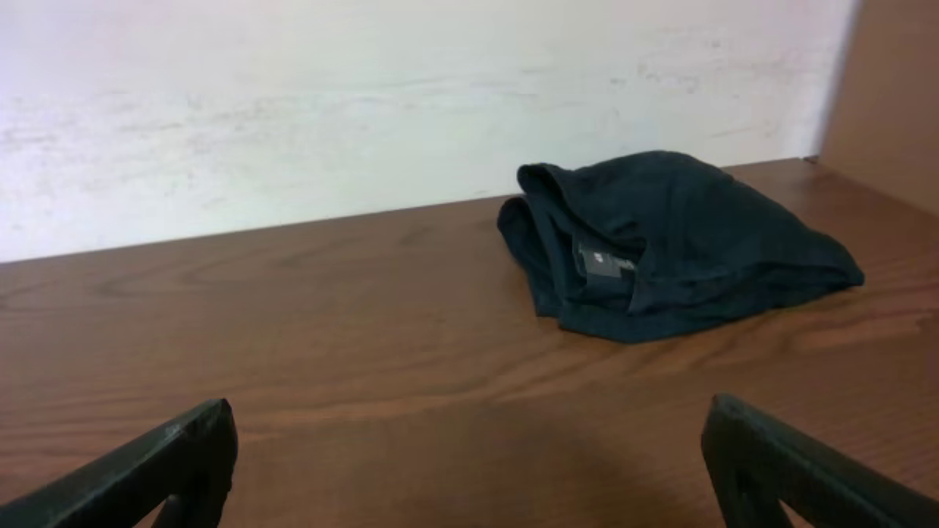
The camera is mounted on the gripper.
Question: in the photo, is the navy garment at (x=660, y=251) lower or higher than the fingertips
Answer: In the photo, the navy garment at (x=660, y=251) appears higher than the fingertips.

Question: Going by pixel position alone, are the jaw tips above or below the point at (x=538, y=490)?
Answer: The jaw tips appear above the point at (x=538, y=490) in the photo.

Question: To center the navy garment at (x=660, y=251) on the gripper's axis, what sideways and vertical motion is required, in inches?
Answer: It's 6.6 inches to the right and 3.6 inches down in the gripper's frame.

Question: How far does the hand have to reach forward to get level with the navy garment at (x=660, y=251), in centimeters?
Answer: 30.9 centimeters more.

